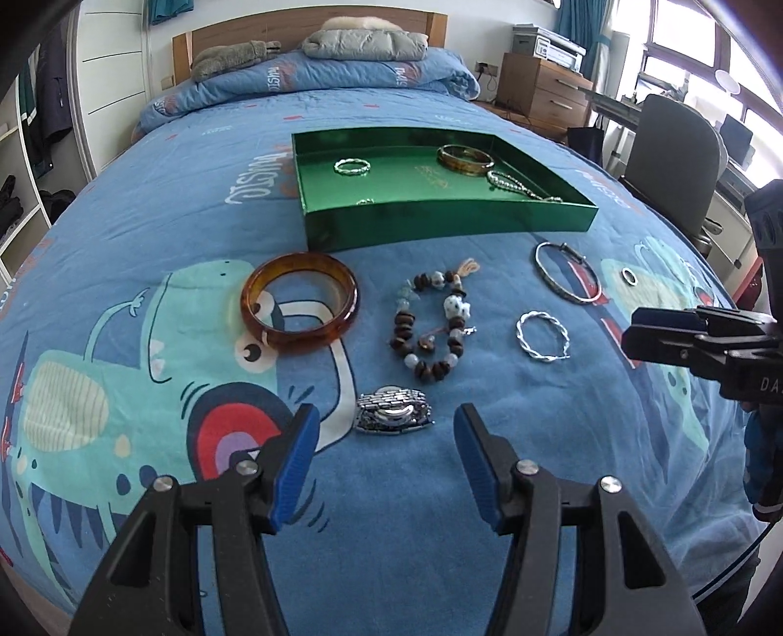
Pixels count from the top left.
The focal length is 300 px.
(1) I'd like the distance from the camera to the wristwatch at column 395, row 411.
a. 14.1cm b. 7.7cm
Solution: a.
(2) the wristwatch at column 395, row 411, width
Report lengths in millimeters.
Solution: 22mm
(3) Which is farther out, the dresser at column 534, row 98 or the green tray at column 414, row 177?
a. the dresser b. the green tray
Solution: a.
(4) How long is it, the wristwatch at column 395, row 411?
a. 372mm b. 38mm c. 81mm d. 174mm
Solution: b.
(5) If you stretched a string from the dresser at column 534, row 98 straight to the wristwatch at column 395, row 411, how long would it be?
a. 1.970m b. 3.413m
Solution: a.
